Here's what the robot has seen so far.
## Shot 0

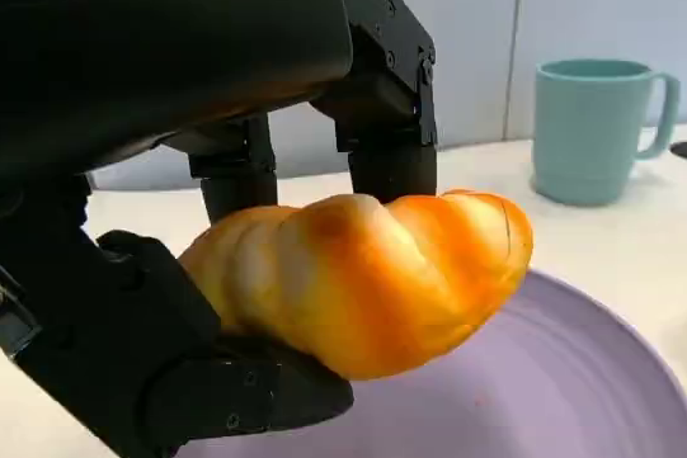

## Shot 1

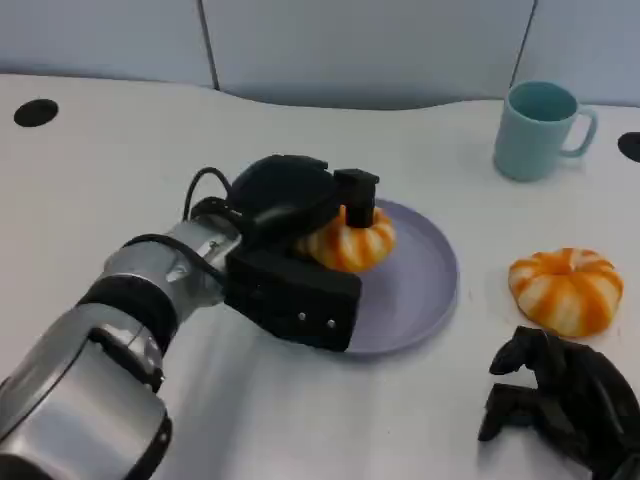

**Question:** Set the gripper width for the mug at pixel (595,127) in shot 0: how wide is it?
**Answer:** Just about 8.2 centimeters.

